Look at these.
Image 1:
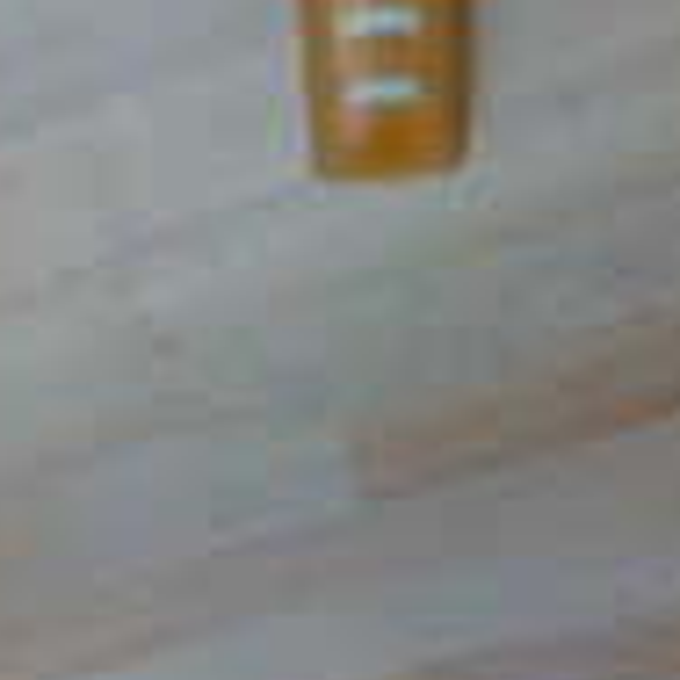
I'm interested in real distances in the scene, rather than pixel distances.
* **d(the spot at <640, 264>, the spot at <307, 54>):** 0.13 m
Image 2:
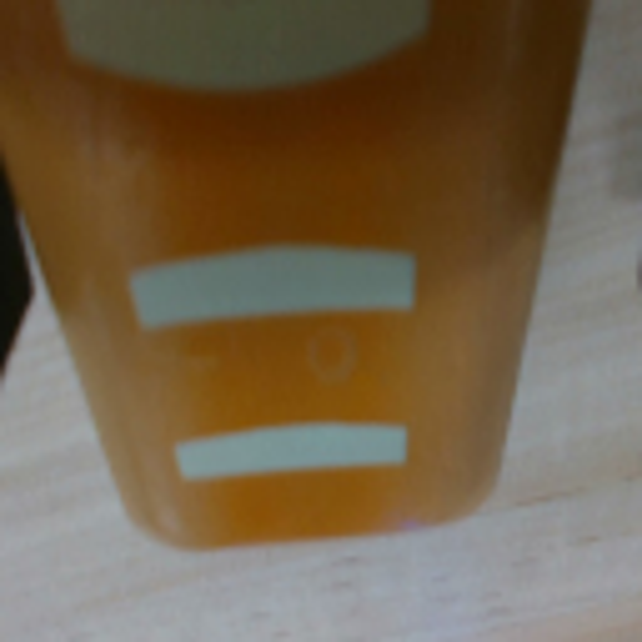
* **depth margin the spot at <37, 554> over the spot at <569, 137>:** 0.04 m
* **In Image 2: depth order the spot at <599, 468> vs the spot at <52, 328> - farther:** the spot at <599, 468>
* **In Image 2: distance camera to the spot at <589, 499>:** 0.11 m
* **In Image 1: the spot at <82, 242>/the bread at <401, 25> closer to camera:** the bread at <401, 25>
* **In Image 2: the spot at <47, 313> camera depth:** 0.09 m
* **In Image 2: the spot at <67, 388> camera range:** 0.09 m
